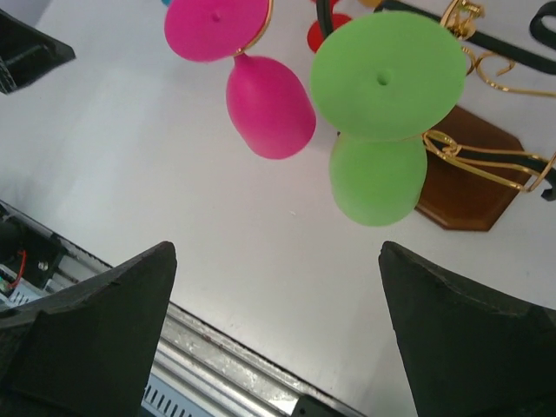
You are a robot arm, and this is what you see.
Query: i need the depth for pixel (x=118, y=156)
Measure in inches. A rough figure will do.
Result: Close to 21 inches.
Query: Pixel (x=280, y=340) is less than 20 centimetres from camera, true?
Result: No.
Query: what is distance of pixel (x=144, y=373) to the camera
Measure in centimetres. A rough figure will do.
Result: 11 centimetres or so.
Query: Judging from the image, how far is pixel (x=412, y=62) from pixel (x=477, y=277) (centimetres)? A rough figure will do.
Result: Just about 31 centimetres.
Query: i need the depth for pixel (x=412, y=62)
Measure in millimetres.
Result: That's 168 millimetres.
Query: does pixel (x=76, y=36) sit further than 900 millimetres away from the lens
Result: No.
